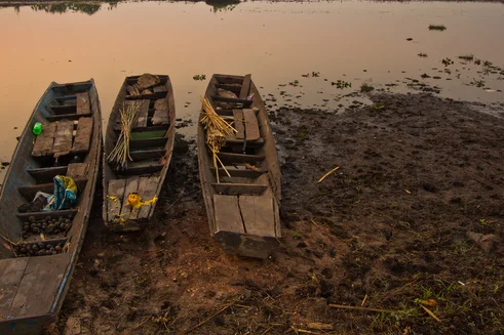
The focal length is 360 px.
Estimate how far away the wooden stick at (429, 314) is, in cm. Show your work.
Edges: (420, 304), (440, 322)
Real size ≈ 34.0 cm
Size in the image = √((440 − 420)² + (322 − 304)²) = 27 px
Distance = focal length × real size / size in the image = 360 × 34.0 / 27 = 453.3 cm
